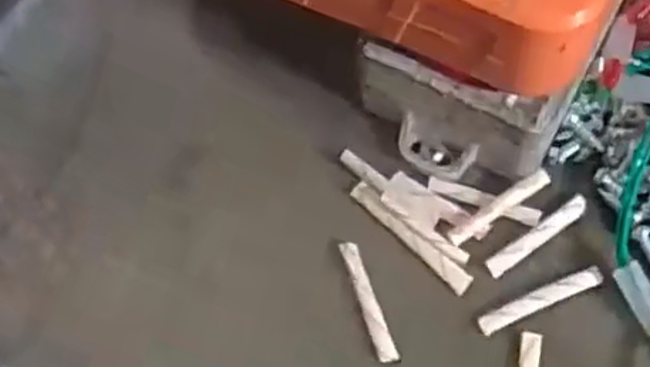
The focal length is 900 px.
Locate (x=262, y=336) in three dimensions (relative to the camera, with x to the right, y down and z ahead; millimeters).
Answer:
(-15, 37, 221)

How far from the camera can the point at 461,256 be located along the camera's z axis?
0.730ft

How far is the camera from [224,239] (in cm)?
23.3

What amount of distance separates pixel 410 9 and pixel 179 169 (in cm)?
8.2

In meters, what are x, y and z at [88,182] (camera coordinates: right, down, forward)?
(-0.061, 0.000, 0.239)

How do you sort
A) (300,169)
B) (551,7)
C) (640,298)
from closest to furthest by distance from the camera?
(551,7) < (640,298) < (300,169)

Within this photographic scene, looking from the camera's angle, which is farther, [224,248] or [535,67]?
[224,248]

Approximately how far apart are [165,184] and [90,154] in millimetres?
22

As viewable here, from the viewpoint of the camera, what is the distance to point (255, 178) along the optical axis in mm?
239

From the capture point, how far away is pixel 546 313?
0.219 m

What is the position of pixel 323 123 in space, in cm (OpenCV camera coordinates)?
(0.0, -1.6, 24.1)

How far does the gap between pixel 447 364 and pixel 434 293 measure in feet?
0.059

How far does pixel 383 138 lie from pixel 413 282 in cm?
3.9

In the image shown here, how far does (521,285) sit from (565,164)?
34 millimetres

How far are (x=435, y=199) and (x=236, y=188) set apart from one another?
0.052m

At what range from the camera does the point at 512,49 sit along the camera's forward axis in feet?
0.599

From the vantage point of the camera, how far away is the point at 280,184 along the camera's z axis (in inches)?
9.38

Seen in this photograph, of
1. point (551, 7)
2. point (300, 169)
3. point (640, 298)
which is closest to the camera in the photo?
point (551, 7)

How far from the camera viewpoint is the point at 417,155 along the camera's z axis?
0.762ft

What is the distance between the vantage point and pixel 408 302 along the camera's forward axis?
222 mm

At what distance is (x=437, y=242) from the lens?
8.82 inches

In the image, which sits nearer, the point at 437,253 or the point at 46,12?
the point at 437,253

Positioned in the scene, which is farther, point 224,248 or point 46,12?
point 46,12
